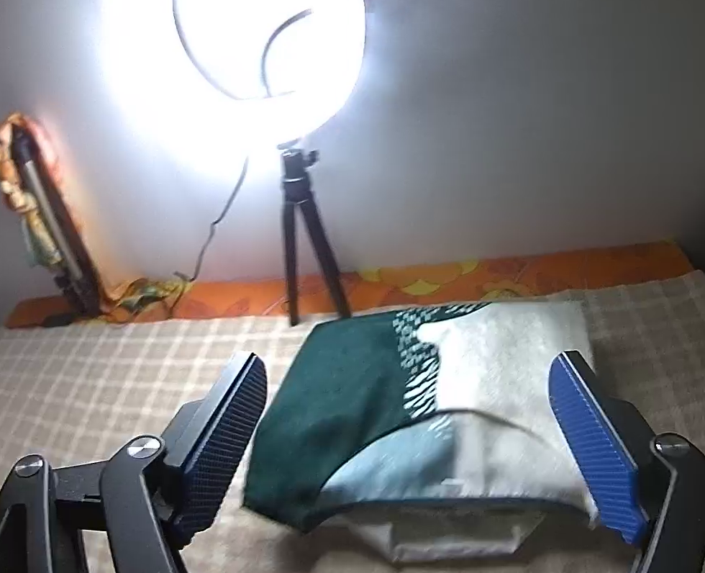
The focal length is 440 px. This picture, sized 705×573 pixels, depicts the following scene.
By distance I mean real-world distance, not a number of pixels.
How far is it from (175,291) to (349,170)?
13.14 inches

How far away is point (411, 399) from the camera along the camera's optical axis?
37.6 cm

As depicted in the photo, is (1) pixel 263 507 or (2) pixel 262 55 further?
(2) pixel 262 55

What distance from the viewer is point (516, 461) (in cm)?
31.4

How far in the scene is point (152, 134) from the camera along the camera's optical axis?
0.496 meters

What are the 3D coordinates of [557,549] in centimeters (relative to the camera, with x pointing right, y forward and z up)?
(15.7, 29.1, -22.1)

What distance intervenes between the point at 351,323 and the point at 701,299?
43.0 centimetres

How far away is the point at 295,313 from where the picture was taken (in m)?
0.548

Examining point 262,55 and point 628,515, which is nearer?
point 628,515

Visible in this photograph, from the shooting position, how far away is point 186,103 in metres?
0.458

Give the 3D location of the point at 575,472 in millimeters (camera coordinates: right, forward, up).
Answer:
(167, 293, -150)

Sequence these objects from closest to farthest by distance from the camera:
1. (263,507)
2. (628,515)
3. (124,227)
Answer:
(628,515)
(263,507)
(124,227)

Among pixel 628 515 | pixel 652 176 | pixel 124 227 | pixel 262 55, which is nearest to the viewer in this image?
pixel 628 515

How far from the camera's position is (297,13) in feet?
1.171

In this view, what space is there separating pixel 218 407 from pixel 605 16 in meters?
0.492

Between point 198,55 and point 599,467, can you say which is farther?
point 198,55

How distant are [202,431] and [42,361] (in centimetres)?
69.7

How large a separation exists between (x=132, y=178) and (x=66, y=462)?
1.246 ft

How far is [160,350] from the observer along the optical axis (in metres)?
0.560

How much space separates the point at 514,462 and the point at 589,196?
35.7cm

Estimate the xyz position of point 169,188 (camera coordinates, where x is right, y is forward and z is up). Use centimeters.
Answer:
(-24.6, 54.8, 12.4)

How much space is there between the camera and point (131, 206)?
575 mm

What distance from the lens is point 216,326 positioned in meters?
0.577
